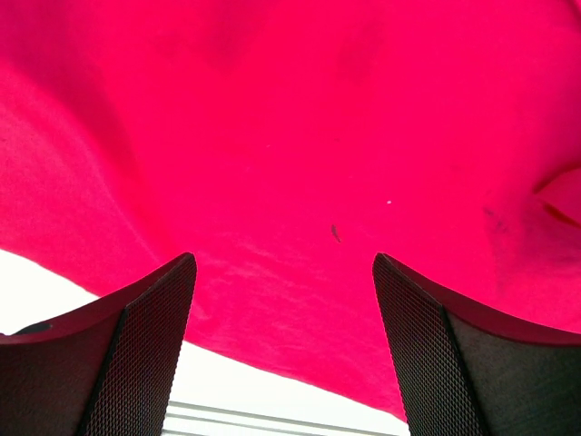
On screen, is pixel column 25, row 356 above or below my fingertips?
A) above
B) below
B
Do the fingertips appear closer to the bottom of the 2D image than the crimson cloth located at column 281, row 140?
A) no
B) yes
B
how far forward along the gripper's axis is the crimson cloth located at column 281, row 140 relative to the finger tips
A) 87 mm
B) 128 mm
B
